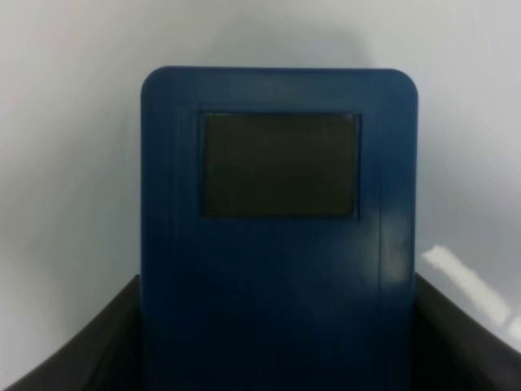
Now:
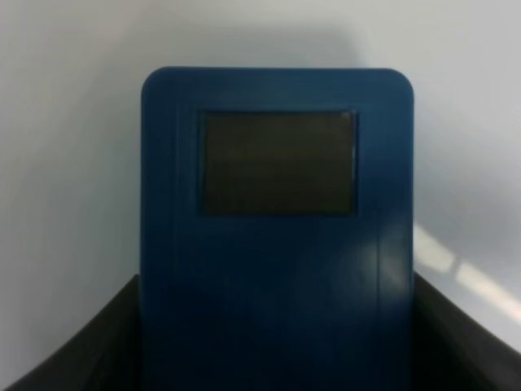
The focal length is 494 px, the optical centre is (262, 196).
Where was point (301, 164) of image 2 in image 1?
moved
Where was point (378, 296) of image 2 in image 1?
moved
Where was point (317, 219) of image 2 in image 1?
moved
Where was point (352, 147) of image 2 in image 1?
moved
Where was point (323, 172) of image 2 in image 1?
moved
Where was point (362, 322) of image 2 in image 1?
moved
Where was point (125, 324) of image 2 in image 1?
on the gripper
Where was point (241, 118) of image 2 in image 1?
moved
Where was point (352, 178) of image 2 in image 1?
moved
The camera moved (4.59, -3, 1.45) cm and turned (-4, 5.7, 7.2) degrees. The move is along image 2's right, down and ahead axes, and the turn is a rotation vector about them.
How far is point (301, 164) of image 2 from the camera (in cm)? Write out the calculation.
In image 1: it moved, so can't triangulate
Depth by eye ~ 9.6 cm
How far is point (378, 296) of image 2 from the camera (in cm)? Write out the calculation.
In image 1: it moved, so can't triangulate
Depth by eye ~ 9.8 cm
